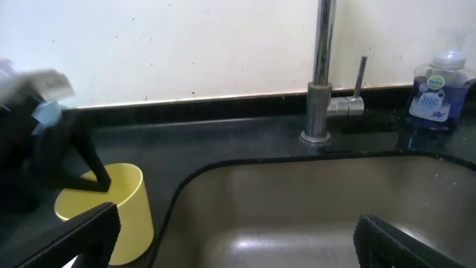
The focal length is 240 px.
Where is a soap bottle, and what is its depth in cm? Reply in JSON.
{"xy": [443, 81], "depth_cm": 39.9}
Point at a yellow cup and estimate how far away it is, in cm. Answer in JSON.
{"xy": [129, 240], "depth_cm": 23.3}
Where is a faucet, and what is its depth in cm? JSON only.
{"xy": [324, 106], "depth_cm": 38.5}
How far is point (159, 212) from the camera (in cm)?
30.8
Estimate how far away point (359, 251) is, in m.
0.096
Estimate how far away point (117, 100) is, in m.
0.498
